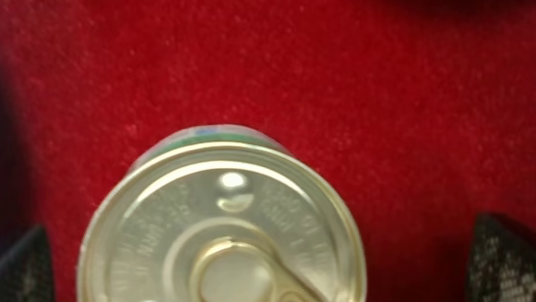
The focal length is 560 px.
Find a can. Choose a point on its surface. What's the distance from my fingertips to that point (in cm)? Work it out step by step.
Where the fingertips would meet: at (254, 255), depth ~ 12.0 cm
Can: at (220, 238), depth ~ 13.0 cm
Ahead = object depth - fingertip depth = 13.0 - 12.0 = 1.0 cm
Right of the fingertips ~ -0.7 cm
Down from the fingertips ~ -0.2 cm
Distance = sqrt(ahead**2 + right**2 + down**2) = sqrt(1.0**2 + (-0.7)**2 + (-0.2)**2) = 1.2 cm
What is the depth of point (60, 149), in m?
0.158
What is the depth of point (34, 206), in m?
0.160
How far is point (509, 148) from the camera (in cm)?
17.3
